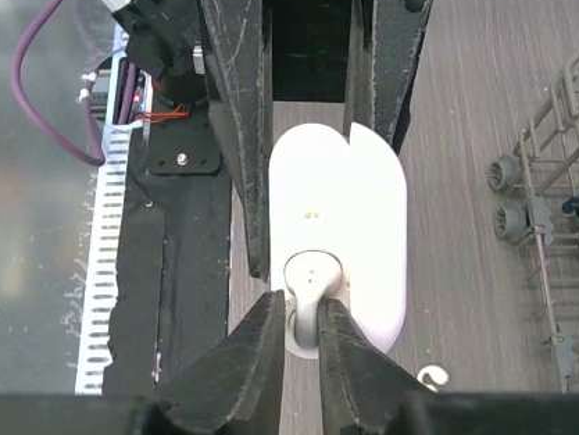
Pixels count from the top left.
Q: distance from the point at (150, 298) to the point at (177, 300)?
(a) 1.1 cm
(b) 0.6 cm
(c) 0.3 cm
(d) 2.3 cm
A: d
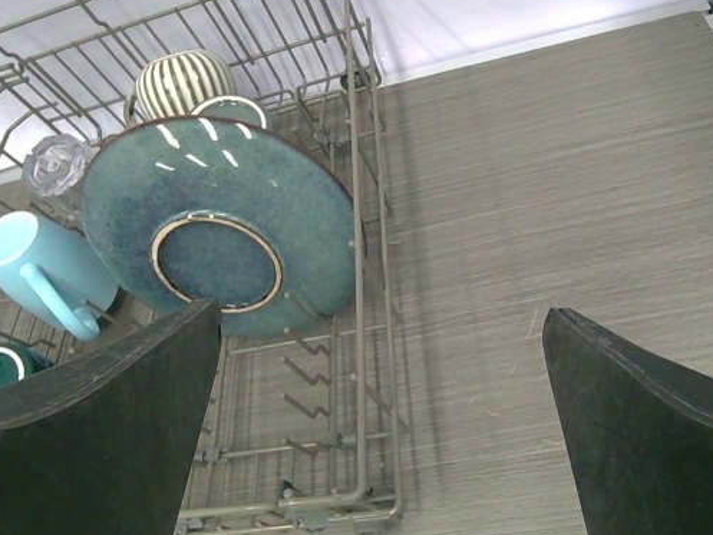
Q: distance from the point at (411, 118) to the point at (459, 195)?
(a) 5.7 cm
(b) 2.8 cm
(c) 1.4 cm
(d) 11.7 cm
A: d
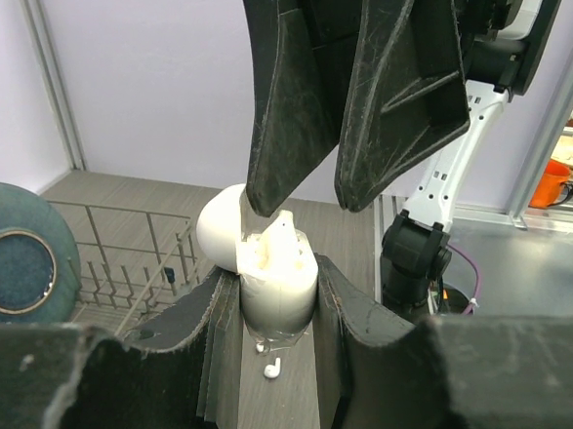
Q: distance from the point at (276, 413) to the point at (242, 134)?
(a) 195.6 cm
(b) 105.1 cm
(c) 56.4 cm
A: c
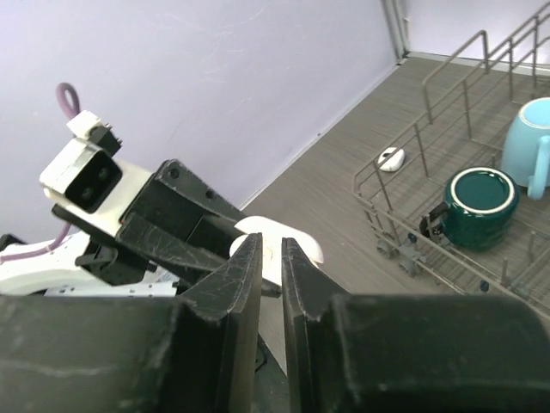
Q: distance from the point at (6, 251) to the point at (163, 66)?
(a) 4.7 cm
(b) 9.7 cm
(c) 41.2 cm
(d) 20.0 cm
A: c
